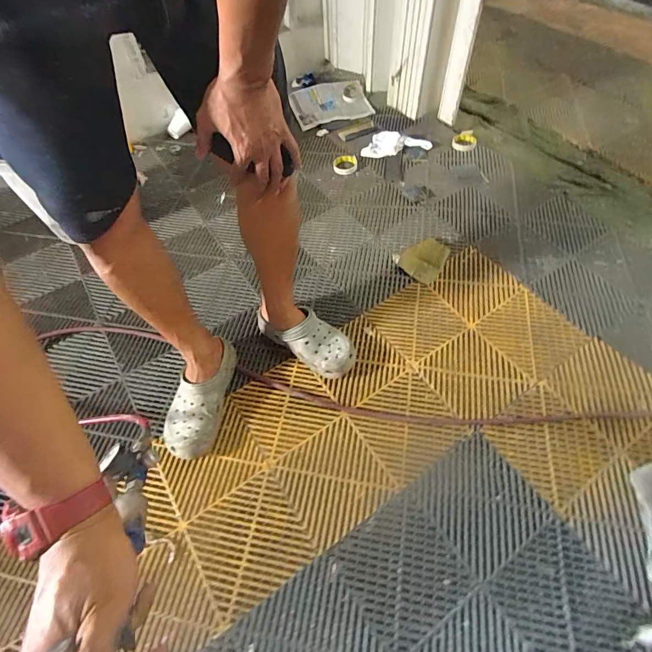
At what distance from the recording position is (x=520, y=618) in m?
0.628

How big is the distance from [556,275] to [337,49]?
127.3 centimetres

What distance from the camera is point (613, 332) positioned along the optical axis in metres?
0.937

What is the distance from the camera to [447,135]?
4.491 ft

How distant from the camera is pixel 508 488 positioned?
2.416 ft

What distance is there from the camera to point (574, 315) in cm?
94.2

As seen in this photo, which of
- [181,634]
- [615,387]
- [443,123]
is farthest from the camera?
[443,123]

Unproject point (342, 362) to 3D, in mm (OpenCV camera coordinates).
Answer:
(38, 86, 856)

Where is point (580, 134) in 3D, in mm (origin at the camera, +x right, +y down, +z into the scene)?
(936, -701, 1340)

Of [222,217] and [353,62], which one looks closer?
[222,217]

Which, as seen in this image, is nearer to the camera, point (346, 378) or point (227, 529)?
point (227, 529)

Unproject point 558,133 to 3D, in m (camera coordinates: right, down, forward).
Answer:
(0.872, -0.721, 1.370)

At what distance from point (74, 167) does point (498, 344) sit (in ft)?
2.999

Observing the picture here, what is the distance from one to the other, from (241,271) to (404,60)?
912mm

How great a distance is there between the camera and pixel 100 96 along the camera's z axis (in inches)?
19.23

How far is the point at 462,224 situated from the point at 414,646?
1041 mm

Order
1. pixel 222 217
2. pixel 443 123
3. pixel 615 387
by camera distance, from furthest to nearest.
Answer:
pixel 443 123 → pixel 222 217 → pixel 615 387

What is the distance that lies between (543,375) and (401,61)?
1120 millimetres

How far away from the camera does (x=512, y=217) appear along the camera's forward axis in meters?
1.141

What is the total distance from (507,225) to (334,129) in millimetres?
763

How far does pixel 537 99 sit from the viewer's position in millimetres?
1510

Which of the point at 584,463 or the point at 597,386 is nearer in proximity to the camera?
the point at 584,463

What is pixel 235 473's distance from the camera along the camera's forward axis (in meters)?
0.787
